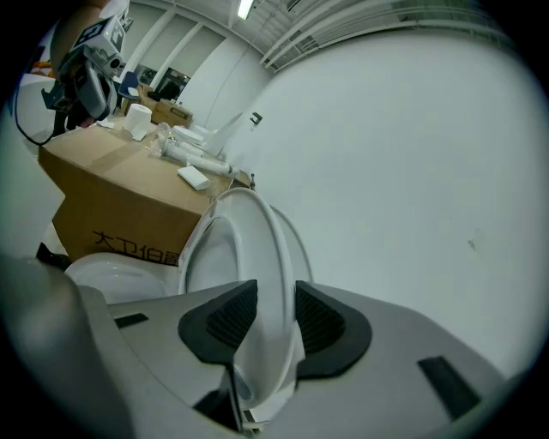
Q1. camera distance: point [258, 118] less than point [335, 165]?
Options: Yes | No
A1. No

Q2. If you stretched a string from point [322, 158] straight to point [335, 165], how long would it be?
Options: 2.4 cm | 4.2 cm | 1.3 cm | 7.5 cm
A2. 7.5 cm

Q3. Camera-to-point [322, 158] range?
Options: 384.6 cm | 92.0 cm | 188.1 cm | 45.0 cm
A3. 45.0 cm

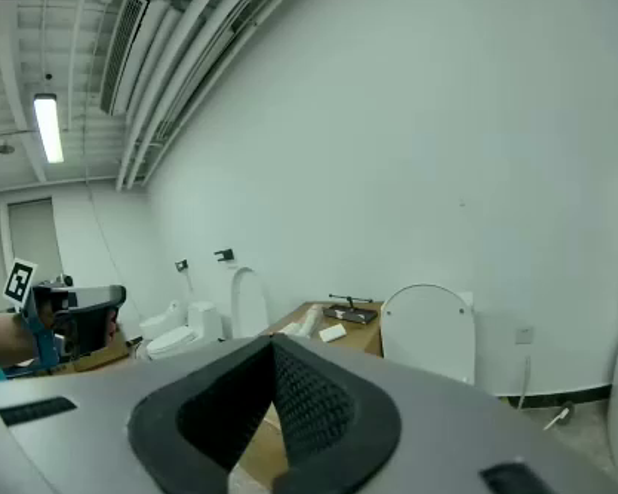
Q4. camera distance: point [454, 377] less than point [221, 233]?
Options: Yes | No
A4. Yes

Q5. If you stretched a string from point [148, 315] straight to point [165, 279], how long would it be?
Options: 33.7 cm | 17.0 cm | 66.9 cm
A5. 66.9 cm

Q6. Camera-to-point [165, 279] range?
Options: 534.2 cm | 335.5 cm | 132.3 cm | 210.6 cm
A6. 335.5 cm

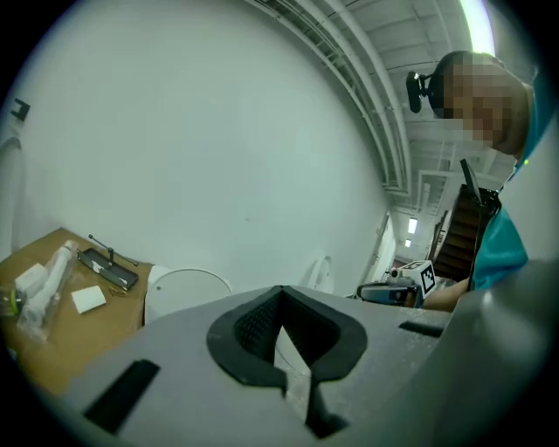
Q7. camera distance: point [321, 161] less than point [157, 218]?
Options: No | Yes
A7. No

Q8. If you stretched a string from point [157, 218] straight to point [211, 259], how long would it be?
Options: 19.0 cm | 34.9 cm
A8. 34.9 cm

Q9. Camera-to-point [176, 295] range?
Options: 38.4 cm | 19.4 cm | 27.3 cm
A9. 38.4 cm

